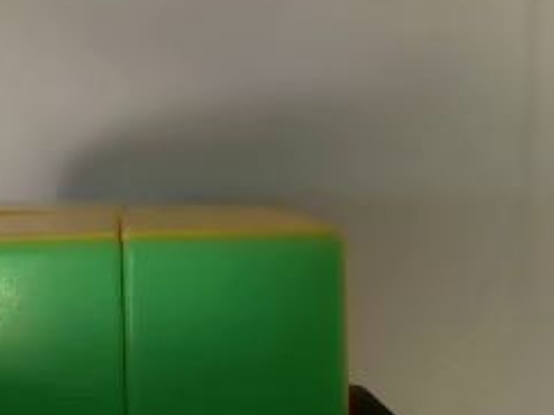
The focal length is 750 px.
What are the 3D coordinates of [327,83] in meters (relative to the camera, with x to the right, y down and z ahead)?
(0.012, -0.031, 0.193)

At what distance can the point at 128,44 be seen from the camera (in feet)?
0.588

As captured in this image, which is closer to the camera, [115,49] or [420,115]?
[115,49]

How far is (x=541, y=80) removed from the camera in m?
0.212

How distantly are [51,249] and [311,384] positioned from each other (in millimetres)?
33

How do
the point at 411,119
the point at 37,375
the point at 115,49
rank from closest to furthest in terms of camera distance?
the point at 37,375
the point at 115,49
the point at 411,119

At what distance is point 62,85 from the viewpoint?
172 millimetres

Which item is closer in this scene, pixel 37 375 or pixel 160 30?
pixel 37 375

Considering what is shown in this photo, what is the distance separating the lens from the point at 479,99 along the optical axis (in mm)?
205

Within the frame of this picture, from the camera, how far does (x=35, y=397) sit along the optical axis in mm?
80

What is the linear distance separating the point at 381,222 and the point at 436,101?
36mm

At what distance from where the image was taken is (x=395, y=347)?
0.185 metres

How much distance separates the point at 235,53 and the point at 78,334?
0.119m

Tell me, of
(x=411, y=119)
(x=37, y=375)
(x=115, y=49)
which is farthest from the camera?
(x=411, y=119)

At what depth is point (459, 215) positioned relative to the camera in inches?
7.77

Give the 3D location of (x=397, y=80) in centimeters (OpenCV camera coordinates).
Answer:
(3.0, -3.3, 19.9)

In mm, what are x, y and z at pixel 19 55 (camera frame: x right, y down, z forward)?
(-61, -36, 170)

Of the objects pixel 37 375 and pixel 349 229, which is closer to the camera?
pixel 37 375

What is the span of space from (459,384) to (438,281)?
24 mm

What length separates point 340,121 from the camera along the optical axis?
0.193 meters

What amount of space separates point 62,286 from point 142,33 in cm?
11.3

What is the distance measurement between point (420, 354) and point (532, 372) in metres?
0.028

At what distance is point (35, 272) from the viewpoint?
0.080 meters
